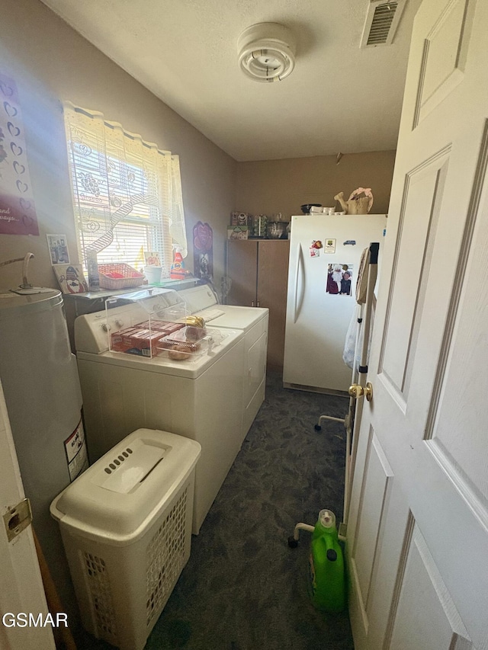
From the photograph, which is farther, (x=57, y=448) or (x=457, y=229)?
(x=57, y=448)

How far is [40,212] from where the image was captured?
1.37 metres

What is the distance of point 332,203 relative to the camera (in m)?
3.39

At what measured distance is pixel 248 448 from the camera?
7.16 feet

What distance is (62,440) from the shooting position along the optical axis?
1.02 meters

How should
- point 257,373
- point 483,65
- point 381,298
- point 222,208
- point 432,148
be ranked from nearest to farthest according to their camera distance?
1. point 483,65
2. point 432,148
3. point 381,298
4. point 257,373
5. point 222,208

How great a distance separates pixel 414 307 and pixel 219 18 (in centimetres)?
165

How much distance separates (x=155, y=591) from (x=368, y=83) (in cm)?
294

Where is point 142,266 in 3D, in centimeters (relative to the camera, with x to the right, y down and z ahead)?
(-76, -44, 217)

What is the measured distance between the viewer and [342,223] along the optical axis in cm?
267

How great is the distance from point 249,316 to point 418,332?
64.3 inches

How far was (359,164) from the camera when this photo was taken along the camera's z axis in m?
3.23

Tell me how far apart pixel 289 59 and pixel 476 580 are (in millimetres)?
2160

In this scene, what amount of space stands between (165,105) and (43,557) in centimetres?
270

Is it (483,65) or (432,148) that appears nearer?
(483,65)

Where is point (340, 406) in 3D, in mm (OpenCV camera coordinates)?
(946, 800, 2840)

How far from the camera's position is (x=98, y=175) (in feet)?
5.41

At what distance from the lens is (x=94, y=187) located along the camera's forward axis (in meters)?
1.63

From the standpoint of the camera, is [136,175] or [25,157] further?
[136,175]

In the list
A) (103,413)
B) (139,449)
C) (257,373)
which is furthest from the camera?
(257,373)

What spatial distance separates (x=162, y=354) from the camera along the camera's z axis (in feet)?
4.82

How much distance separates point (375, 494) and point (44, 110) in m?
2.10

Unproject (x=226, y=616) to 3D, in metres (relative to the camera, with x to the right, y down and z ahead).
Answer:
(-0.07, 1.20, 1.19)
